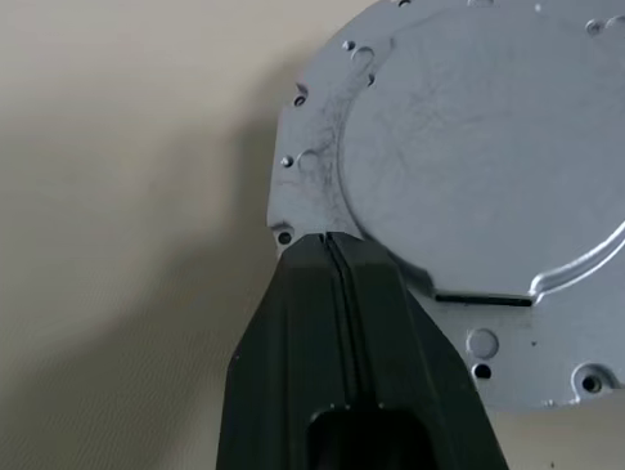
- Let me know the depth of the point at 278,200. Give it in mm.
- It's 109 mm away.
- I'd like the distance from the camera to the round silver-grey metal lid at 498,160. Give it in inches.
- 3.8 in or so.
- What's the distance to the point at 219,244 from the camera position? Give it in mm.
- Close to 137 mm.
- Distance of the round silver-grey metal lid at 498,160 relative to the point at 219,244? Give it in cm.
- 7.5 cm
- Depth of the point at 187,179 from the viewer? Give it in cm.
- 14.4 cm from the camera.
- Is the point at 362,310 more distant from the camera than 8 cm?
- no
